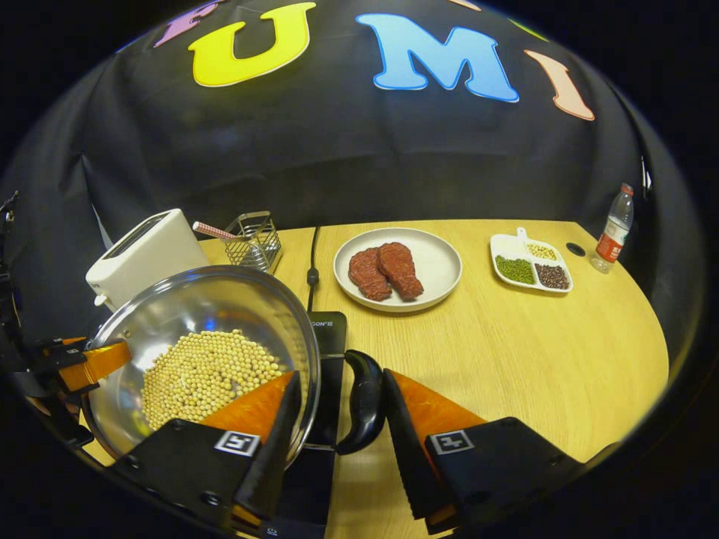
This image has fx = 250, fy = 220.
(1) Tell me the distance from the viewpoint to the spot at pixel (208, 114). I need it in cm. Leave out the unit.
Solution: 36.1
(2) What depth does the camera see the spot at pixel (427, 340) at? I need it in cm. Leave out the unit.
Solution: 29.1
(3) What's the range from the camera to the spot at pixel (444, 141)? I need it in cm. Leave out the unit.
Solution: 43.8
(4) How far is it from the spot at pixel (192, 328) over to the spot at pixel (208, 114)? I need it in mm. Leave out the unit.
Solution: 536
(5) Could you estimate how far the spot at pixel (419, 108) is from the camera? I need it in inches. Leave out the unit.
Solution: 15.3
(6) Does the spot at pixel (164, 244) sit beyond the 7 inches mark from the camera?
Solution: Yes
